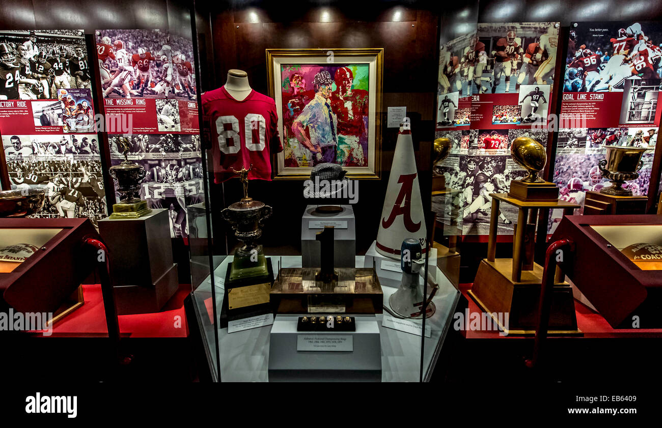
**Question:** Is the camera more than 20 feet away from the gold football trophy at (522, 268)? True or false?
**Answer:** False.

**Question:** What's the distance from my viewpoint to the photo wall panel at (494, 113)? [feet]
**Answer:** 9.5 feet.

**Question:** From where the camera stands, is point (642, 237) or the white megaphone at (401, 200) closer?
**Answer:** Point (642, 237).

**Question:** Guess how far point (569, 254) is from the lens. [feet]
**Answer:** 5.9 feet.

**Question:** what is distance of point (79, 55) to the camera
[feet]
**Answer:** 8.6 feet.

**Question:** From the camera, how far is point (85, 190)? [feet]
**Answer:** 9.4 feet.

